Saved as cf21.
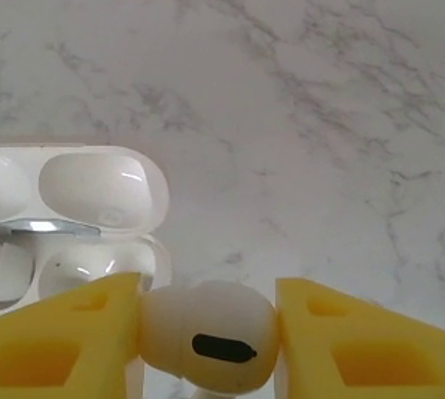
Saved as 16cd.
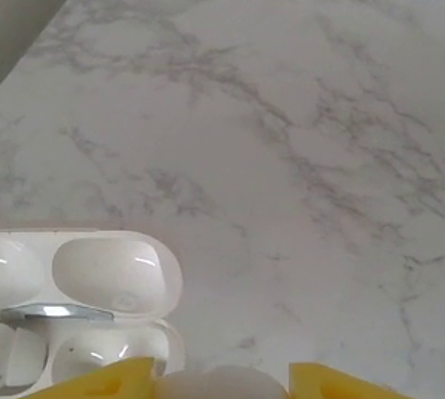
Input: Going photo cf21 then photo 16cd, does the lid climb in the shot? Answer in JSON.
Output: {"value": "no"}
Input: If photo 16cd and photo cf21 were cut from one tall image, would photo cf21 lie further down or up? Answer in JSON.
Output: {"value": "down"}
